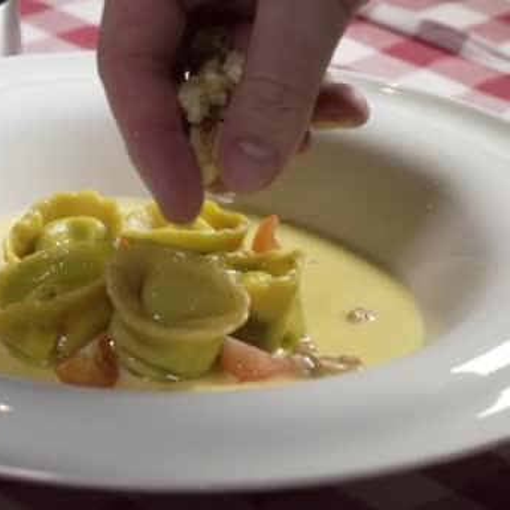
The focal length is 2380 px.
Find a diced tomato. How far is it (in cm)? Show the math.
Pixel: (251, 361)
Endpoints: (221, 354), (290, 373)
Size in pixels = √((290 - 221)² + (373 - 354)²) = 72 px
True size ≈ 2.1 cm
Depth = focal length · true size / size in pixels = 2380 · 2.1 / 72 = 69.4 cm
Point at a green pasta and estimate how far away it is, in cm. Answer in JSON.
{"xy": [49, 301], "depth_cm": 72.5}
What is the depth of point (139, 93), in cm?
72.4
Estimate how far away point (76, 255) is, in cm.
75.0
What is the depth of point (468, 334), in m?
0.671
